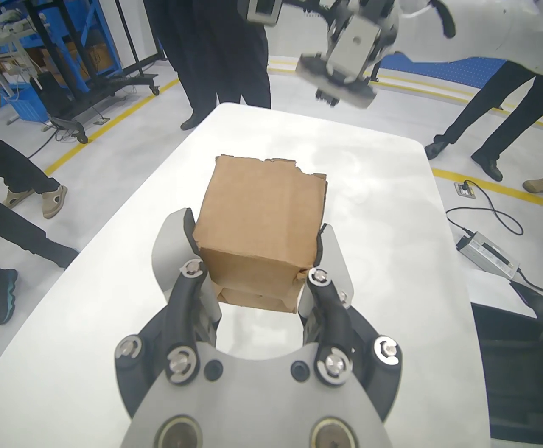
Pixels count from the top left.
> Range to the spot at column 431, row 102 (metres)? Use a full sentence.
The spot at column 431, row 102 sits 2.033 m from the camera.
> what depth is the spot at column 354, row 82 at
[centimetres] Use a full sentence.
Along the camera's viewing axis, the spot at column 354, row 82 is 13.3 cm out.
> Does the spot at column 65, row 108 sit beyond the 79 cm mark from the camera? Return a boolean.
true
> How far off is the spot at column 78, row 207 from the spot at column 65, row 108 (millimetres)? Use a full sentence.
The spot at column 65, row 108 and the spot at column 78, row 207 are 1139 mm apart.
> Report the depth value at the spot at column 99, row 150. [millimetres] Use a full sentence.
The camera is separated from the spot at column 99, row 150 by 1521 mm.
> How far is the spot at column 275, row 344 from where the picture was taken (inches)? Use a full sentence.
Seen from the camera, the spot at column 275, row 344 lies at a depth of 9.6 in.
